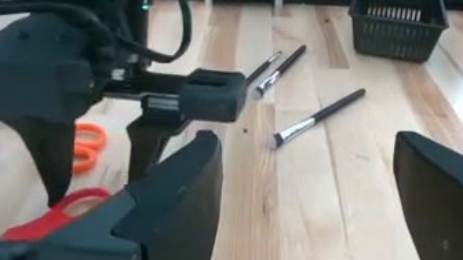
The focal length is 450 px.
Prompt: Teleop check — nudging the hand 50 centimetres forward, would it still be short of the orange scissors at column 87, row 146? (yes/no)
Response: No.

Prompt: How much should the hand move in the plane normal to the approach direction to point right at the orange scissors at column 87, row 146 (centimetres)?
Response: In the gripper's frame, pointing the fingers straight at the orange scissors at column 87, row 146 calls for a shift of 16.3 centimetres to the left and 12.4 centimetres down.

